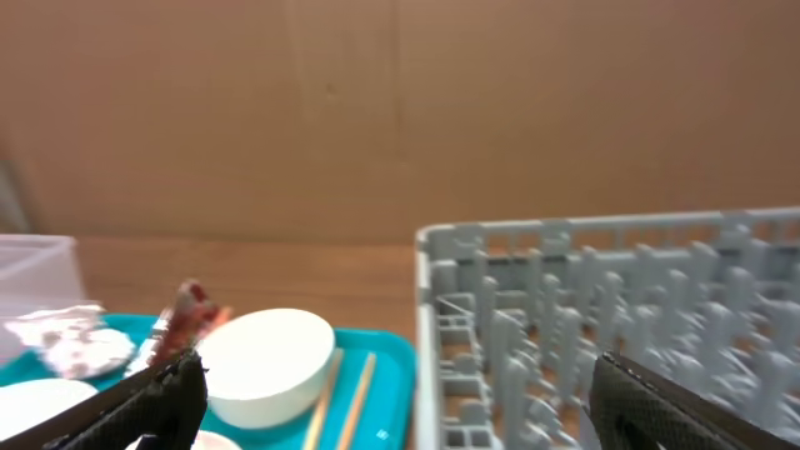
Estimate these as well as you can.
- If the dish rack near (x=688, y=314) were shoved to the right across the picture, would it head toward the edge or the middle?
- the edge
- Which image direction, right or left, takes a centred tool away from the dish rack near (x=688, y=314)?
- left
